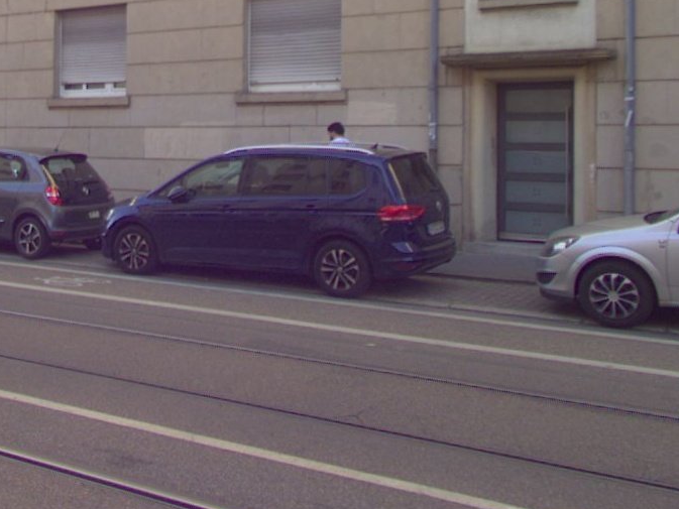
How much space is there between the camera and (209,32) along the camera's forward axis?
1652 cm

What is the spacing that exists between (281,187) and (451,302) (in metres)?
2.23

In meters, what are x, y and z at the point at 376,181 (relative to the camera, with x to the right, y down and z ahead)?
(0.38, -0.77, 11.39)

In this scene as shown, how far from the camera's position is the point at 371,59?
1538 cm

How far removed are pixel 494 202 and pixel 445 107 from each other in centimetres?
145

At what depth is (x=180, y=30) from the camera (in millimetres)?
16776

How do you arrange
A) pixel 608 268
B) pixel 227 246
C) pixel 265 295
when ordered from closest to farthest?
pixel 608 268 < pixel 265 295 < pixel 227 246

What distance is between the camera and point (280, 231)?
1165cm

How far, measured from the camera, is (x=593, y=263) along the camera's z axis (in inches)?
416

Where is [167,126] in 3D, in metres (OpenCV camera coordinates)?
(-2.85, -2.08, 17.00)

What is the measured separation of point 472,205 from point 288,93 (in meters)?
3.24

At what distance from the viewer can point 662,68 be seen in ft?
45.3

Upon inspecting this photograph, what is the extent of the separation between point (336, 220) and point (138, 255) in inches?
108

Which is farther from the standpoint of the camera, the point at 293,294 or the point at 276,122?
the point at 276,122

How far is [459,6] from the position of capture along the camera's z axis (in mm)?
14755

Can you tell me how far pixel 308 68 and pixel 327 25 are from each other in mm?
708

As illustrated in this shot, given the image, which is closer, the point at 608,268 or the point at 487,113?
the point at 608,268

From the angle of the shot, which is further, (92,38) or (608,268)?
(92,38)

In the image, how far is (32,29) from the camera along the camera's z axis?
1813 centimetres

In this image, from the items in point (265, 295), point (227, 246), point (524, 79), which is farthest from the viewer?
point (524, 79)

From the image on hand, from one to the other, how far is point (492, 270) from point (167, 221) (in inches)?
157

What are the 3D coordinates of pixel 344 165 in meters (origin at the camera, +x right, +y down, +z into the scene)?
(0.05, -0.96, 11.66)

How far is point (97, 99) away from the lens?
57.4 feet
